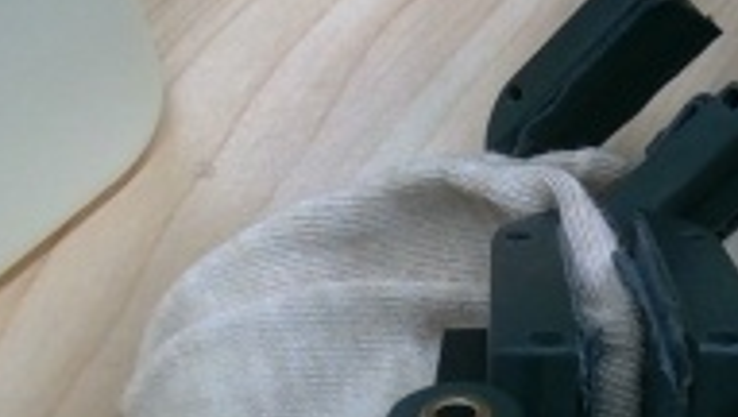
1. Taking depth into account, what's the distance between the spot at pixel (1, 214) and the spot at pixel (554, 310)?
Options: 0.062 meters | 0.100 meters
0.100 meters
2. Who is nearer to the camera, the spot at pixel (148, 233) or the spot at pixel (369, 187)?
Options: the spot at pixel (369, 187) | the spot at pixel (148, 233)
the spot at pixel (369, 187)
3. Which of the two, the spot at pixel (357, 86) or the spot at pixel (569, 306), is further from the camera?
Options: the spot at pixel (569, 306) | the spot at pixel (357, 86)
the spot at pixel (357, 86)
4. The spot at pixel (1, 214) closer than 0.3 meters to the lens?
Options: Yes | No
Yes
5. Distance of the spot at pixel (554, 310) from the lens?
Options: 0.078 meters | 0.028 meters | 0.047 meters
0.078 meters
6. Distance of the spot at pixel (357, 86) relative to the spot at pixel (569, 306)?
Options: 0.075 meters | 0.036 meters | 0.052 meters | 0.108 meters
0.108 meters
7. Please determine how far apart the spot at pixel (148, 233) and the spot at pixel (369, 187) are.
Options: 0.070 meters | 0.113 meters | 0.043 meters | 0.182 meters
0.070 meters
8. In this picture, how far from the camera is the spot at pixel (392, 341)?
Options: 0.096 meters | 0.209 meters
0.096 meters
